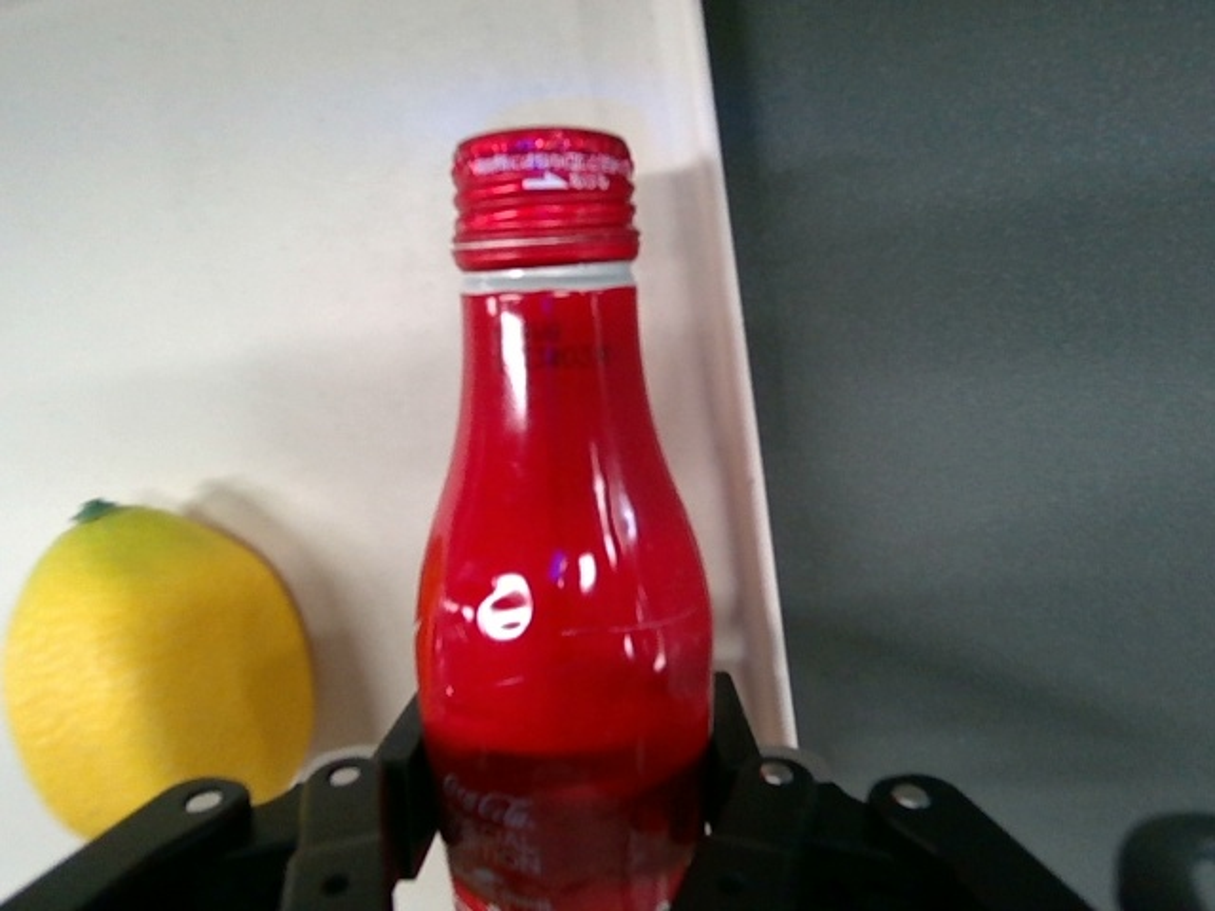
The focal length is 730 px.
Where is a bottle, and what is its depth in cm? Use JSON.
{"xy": [566, 627], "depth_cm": 9.8}
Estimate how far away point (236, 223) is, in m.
0.16
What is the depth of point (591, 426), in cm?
9.8
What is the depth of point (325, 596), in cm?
18.0
